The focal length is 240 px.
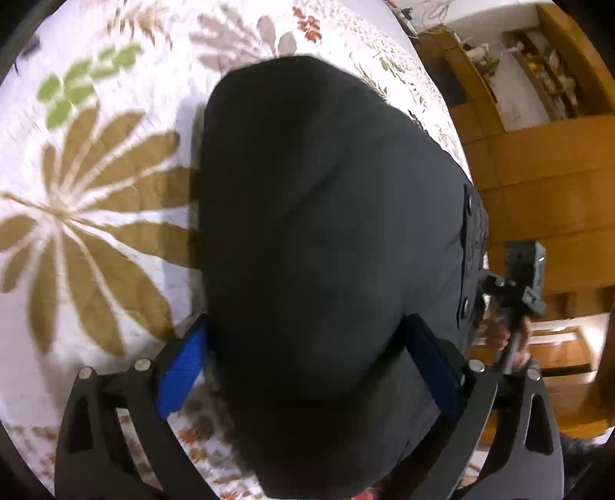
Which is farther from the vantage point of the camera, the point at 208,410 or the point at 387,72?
the point at 387,72

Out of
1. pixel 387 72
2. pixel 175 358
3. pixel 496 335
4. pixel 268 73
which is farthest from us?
pixel 387 72

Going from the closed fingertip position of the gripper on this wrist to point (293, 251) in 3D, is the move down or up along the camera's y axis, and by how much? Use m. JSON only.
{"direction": "up", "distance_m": 0.036}

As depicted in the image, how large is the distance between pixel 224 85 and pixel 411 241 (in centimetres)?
13.5

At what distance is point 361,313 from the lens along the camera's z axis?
8.9cm

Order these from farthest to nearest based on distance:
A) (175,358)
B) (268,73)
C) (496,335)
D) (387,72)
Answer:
(387,72) > (496,335) > (268,73) > (175,358)

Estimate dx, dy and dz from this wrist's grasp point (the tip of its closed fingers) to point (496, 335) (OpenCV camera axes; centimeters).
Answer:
(29.7, 9.3, 14.2)

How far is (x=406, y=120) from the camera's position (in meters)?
0.109

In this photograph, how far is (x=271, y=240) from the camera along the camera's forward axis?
0.087 metres

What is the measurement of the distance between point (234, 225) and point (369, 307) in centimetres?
6.4

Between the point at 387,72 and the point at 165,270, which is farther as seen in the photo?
the point at 387,72

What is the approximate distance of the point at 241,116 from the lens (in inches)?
3.82

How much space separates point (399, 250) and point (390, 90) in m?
0.367

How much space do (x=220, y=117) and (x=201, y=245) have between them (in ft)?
0.226

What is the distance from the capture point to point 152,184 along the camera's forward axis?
0.101 m

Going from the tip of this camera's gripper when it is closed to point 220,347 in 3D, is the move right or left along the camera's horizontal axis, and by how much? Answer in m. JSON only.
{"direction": "left", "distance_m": 0.043}

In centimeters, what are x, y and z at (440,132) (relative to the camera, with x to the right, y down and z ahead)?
(31.3, -29.0, 44.9)

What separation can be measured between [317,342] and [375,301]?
2.8cm

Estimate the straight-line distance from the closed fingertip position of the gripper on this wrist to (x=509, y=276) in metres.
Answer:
0.374

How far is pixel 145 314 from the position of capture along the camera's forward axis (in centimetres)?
9.1

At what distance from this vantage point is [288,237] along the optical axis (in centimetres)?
8.6

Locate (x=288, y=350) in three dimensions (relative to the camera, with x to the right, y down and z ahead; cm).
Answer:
(-0.8, 3.7, 8.5)

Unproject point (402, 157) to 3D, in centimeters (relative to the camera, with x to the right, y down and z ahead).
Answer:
(4.5, -4.7, 10.2)

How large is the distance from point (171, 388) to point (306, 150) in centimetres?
10.3

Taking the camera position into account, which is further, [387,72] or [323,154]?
[387,72]

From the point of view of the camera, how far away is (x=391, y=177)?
3.84 inches

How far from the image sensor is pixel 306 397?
8.7cm
